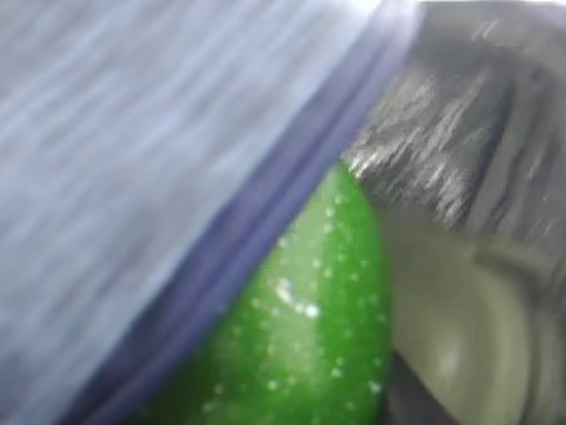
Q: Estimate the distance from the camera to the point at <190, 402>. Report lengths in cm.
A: The depth is 8.4 cm.
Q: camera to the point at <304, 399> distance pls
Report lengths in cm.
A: Its depth is about 8.6 cm.
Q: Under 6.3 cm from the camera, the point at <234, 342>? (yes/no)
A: no
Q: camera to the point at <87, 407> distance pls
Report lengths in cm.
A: 7.8 cm from the camera.
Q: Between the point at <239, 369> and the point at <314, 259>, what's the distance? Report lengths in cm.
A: Around 1.4 cm.
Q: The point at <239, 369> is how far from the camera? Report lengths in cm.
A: 8.4 cm from the camera.
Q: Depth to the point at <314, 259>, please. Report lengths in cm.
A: Depth: 8.9 cm.
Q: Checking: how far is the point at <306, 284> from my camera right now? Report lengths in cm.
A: It's roughly 8.7 cm from the lens.
